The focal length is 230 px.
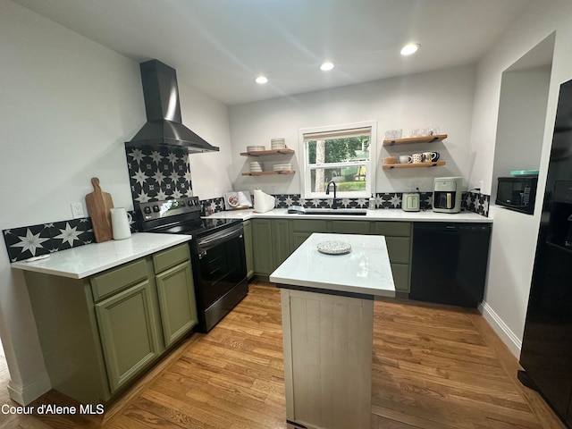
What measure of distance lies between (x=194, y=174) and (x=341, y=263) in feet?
7.73

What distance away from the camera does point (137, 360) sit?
5.09ft

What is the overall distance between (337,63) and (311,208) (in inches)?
69.8

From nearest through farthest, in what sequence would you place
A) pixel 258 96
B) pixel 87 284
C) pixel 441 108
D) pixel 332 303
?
pixel 332 303, pixel 87 284, pixel 441 108, pixel 258 96

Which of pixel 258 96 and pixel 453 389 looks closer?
pixel 453 389

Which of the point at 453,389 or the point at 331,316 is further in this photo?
the point at 453,389

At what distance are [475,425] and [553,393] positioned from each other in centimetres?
47

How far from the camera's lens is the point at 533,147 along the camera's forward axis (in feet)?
6.49

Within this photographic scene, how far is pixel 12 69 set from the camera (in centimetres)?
143

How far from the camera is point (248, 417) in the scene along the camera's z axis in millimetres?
1343

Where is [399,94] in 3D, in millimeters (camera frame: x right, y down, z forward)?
(1377, -1464, 2809)

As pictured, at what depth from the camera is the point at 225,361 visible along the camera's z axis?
5.80 feet

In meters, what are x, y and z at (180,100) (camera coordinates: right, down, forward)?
(-1.20, -1.30, 2.62)

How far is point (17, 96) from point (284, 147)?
2421 mm

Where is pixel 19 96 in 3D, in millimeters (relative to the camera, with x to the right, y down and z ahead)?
(-1693, -746, 1464)

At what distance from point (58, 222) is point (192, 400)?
1534 millimetres

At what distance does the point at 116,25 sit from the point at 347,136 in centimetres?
255

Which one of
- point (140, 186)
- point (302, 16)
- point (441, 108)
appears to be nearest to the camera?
point (302, 16)

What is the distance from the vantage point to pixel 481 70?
2.39 metres

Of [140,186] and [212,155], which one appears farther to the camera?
[212,155]

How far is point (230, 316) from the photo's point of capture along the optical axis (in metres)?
2.35

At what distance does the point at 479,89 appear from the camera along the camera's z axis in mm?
2430

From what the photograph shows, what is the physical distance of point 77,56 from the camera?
1761 mm
